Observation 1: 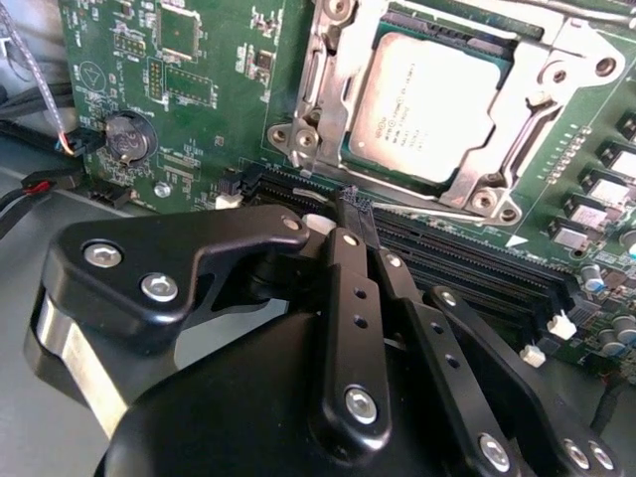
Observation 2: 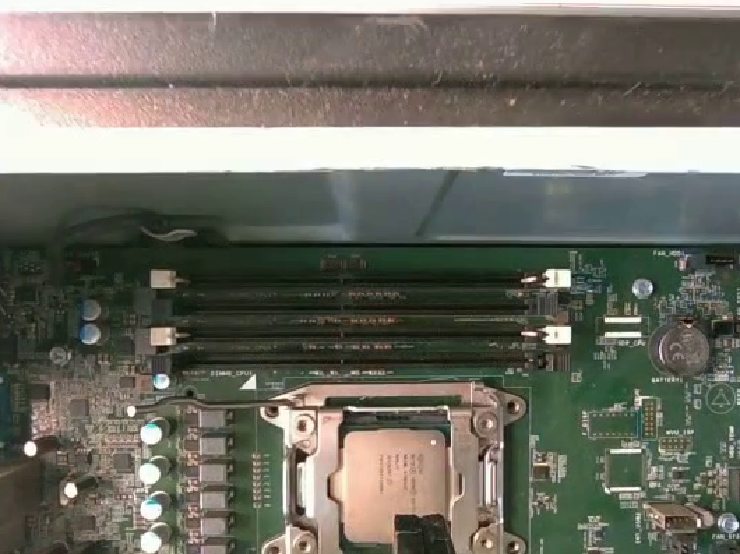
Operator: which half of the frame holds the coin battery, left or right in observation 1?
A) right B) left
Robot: B)
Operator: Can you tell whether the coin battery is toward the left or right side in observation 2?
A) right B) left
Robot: A)
